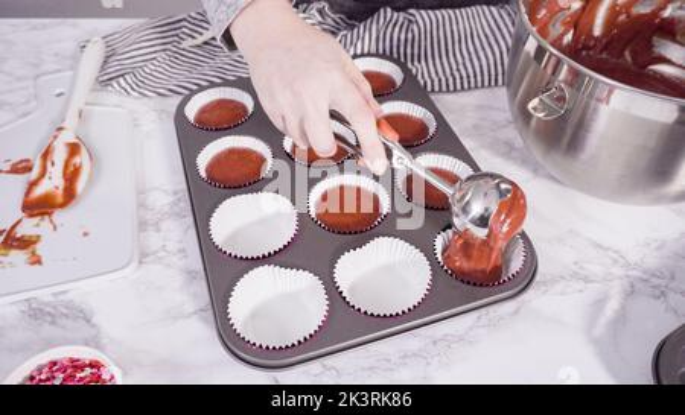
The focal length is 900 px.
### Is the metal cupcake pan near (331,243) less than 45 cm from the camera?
no

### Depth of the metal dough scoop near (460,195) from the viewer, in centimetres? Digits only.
64.1

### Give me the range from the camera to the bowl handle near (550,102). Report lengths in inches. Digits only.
24.3

